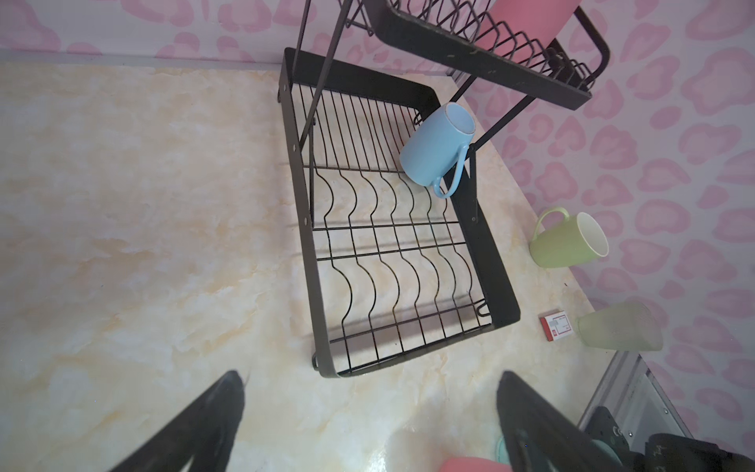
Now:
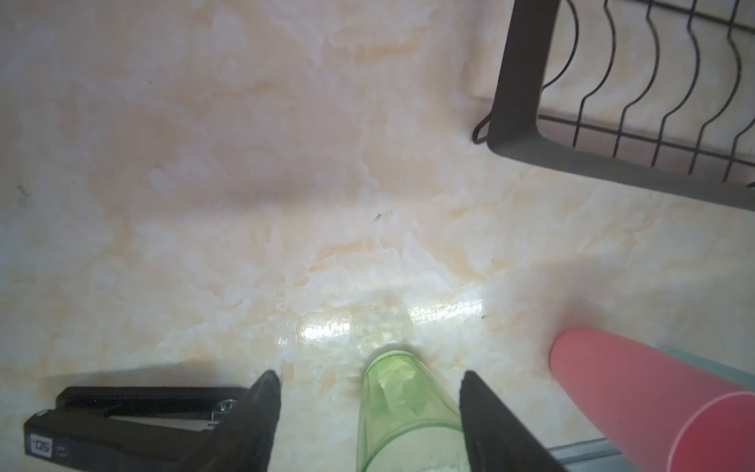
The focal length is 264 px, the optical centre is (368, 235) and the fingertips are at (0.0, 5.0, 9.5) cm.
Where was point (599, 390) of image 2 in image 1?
out of view
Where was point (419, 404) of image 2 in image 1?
out of view
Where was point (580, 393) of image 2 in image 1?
out of view
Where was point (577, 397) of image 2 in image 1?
out of view
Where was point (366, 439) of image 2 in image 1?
out of view
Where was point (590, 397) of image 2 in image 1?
out of view
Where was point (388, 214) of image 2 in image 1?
[263, 466]
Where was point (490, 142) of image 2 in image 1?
[321, 373]
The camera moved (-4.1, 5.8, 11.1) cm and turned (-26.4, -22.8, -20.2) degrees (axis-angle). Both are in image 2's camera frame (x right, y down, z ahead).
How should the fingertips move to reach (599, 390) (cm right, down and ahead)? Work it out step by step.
In image 1: out of view, so can't triangulate
Depth ≈ 19.9 cm
Right of the camera ≈ 17.5 cm
Down from the camera ≈ 11.0 cm
Offset = (right, down, depth) − fingertips = (17.5, 11.0, 19.9) − (0.0, 5.0, 9.5) = (17.5, 6.0, 10.4) cm
Would closing now pinch that exact spot? no
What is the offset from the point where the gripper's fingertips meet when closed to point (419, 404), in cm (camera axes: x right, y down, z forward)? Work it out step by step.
In image 1: out of view, so can't triangulate
Depth ≈ 16.3 cm
Right of the camera ≈ 3.1 cm
Down from the camera ≈ 9.8 cm
Offset = (right, down, depth) − fingertips = (3.1, 9.8, 16.3) − (0.0, 5.0, 9.5) = (3.1, 4.8, 6.8) cm
Would closing now pinch that exact spot? no
